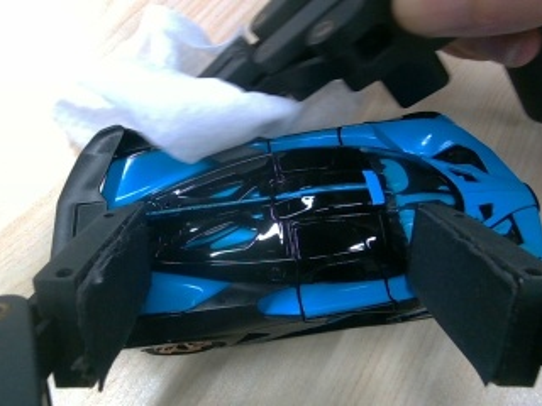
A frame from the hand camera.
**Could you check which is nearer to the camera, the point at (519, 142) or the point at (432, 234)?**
the point at (432, 234)

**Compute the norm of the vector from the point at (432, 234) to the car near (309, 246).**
0.028 m

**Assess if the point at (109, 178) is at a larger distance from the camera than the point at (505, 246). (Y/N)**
Y

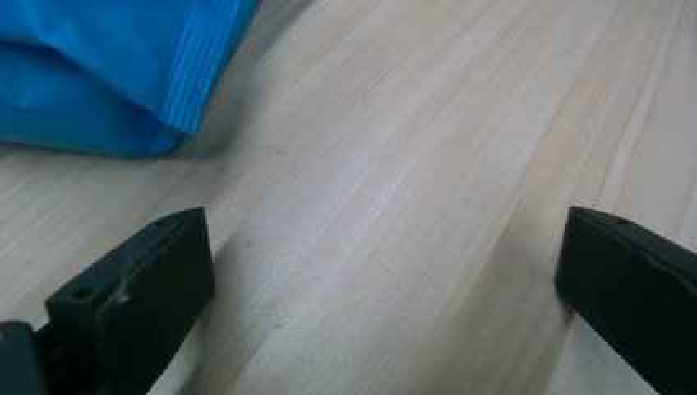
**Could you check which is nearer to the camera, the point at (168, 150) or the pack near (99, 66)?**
the pack near (99, 66)

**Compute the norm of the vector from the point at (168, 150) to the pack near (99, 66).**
0.039 m

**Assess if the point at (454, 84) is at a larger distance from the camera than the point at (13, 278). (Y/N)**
Y

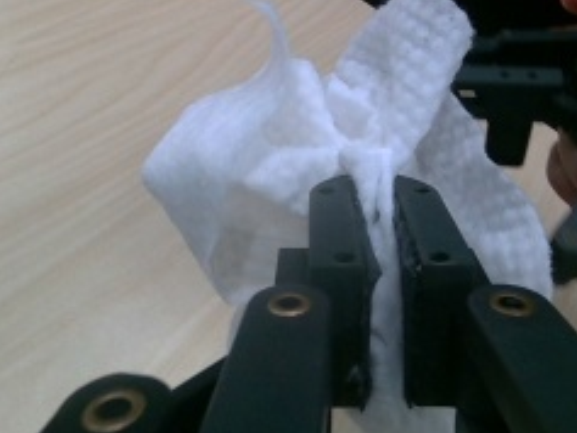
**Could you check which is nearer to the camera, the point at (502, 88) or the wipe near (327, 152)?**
the wipe near (327, 152)

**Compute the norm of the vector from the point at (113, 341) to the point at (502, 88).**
0.190 m

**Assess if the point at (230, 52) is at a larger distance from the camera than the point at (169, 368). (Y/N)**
Y

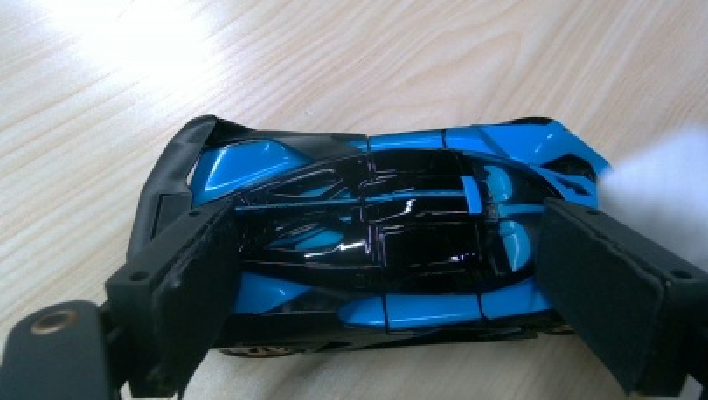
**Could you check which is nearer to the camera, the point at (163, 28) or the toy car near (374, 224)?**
the toy car near (374, 224)

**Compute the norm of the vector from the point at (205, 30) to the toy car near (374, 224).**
0.157 m

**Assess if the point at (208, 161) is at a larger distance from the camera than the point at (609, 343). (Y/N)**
Y

